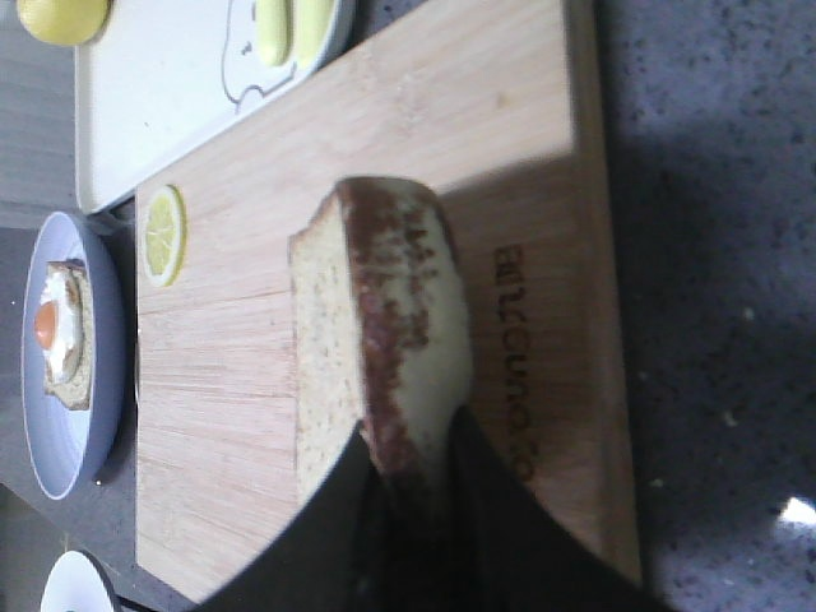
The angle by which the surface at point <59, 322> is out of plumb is 82°.
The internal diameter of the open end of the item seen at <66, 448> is 22.0 centimeters.
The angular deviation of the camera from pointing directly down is 48°.
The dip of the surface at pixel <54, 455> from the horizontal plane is 42°.
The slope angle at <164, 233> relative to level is 2°.
